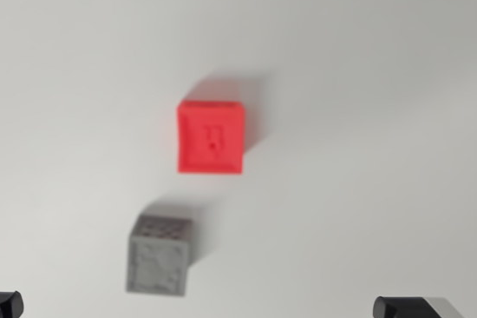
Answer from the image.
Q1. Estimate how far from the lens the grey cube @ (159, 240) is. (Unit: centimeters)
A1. 37.5cm.

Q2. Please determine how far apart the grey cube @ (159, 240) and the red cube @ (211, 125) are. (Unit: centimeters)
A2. 10.7cm.

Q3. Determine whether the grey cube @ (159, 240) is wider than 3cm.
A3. Yes.

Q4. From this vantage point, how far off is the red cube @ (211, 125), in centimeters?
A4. 35.3cm.

